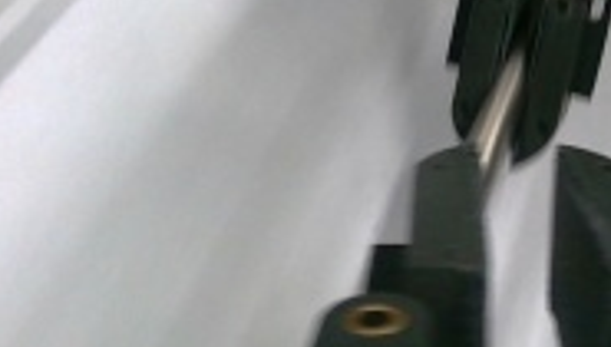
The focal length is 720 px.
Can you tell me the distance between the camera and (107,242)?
7.15 inches

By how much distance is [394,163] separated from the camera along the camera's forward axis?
0.192 metres

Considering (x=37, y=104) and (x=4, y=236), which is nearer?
(x=4, y=236)

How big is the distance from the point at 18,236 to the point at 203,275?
0.146ft

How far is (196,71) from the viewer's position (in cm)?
21.3

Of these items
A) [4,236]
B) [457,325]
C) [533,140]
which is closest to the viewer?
[457,325]

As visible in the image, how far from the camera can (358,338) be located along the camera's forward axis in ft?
0.220

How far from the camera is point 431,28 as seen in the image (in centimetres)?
22.1

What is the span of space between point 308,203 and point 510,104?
0.058 meters

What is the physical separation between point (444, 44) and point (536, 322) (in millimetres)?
93

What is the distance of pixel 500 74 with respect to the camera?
159mm

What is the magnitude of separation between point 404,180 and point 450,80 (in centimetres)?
3.9

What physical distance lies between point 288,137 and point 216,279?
0.045 metres

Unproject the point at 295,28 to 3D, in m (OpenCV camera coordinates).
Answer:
(-0.002, -0.044, 0.222)

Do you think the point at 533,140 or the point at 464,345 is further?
the point at 533,140

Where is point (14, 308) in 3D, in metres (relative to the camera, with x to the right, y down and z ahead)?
(-0.062, 0.030, 0.173)

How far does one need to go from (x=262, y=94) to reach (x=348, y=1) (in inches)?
1.80

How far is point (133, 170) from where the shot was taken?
0.193m

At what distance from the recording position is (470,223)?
8.1 cm

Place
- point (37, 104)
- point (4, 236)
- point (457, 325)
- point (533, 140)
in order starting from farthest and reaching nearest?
point (37, 104) → point (4, 236) → point (533, 140) → point (457, 325)

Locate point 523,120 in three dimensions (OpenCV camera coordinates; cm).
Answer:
(4.9, -1.2, 15.7)

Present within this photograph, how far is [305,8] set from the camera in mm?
227

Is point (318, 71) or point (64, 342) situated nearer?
point (64, 342)
